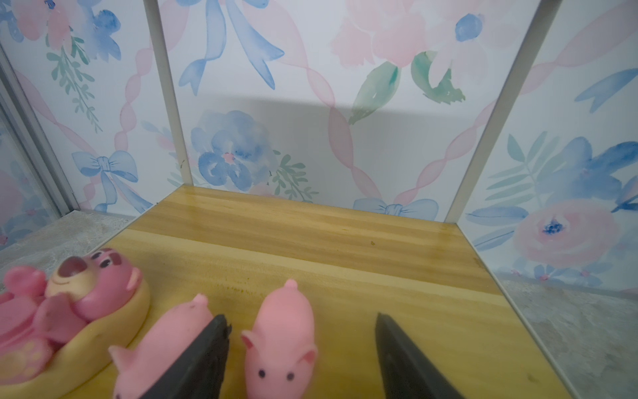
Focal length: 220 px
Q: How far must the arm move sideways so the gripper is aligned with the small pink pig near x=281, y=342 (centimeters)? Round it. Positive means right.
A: -1
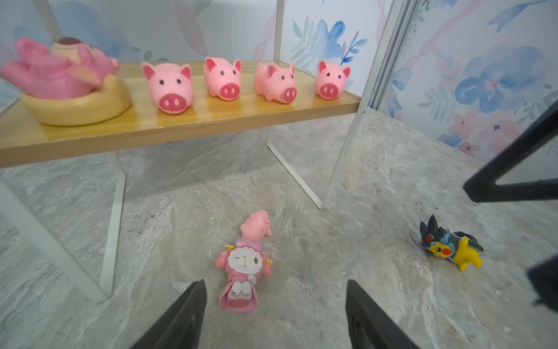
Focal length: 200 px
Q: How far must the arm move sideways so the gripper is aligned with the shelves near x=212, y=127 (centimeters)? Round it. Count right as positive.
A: -5
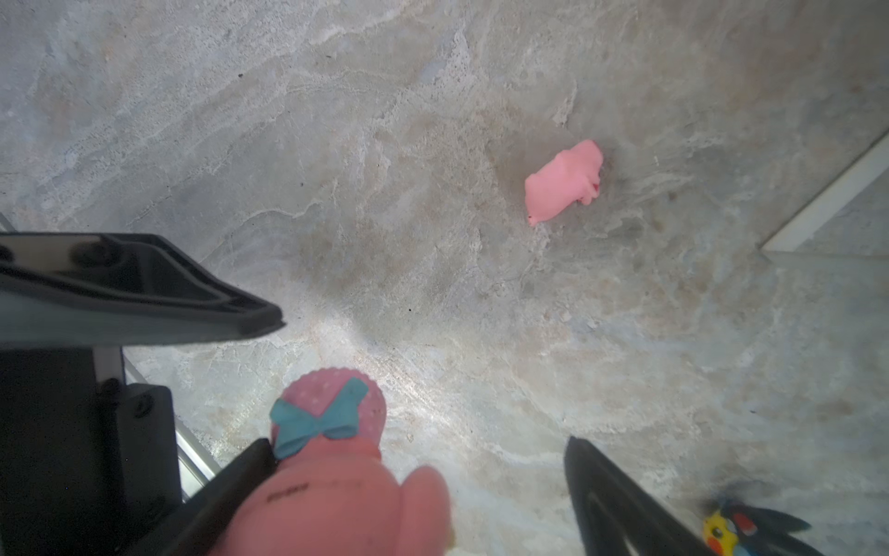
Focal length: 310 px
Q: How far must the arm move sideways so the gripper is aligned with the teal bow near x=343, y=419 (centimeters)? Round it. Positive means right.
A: -2
